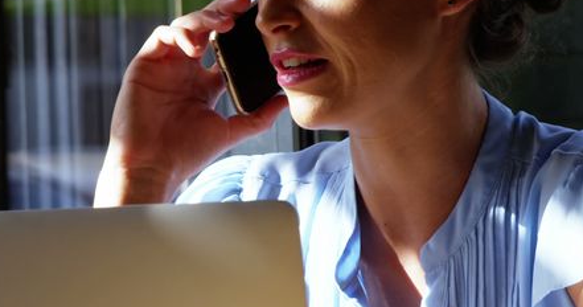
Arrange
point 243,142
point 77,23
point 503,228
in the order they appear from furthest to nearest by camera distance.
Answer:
1. point 77,23
2. point 243,142
3. point 503,228

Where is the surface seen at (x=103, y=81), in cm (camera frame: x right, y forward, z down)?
(-38, 325, -15)

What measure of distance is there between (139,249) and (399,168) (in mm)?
826

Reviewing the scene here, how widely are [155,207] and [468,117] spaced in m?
0.85

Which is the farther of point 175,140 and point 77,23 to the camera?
point 77,23

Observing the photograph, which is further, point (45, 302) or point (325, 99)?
point (325, 99)

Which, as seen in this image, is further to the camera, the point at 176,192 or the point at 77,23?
the point at 77,23

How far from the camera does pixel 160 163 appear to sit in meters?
1.95

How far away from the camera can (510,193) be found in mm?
1735

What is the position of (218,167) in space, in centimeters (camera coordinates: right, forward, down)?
(-9, 201, 2)

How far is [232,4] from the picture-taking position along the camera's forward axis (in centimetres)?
188

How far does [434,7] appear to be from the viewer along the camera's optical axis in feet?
5.90

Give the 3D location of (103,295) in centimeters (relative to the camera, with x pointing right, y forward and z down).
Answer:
(-12, 101, 9)

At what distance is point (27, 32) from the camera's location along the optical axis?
10.6 feet

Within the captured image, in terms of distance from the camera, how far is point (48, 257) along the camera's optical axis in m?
1.02

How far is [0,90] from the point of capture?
3.28 meters

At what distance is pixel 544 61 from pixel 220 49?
0.65 meters

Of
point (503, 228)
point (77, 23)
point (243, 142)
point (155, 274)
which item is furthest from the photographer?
point (77, 23)

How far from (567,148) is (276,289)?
0.78 metres

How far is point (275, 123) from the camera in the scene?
2307mm

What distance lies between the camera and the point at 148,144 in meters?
1.94

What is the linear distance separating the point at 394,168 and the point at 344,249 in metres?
0.11

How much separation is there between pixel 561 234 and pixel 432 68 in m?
0.30
